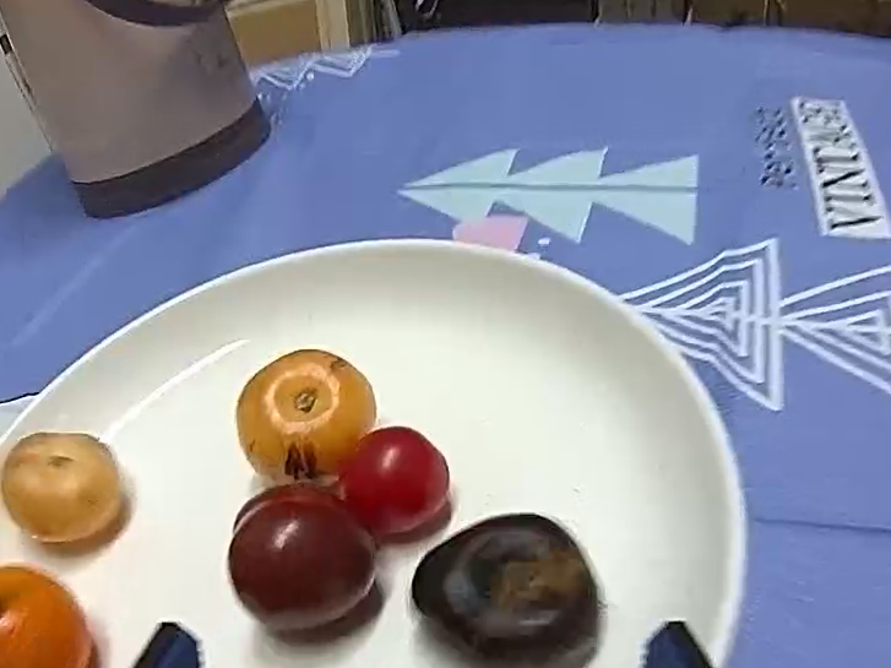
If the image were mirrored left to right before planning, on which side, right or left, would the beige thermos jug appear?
right

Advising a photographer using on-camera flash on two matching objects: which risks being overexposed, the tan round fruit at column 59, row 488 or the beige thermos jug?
the tan round fruit

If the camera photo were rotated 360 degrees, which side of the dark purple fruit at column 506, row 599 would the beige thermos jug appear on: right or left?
left

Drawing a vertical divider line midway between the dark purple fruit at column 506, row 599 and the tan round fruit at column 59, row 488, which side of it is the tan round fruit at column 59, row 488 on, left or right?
left

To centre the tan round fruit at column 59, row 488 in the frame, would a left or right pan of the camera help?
left

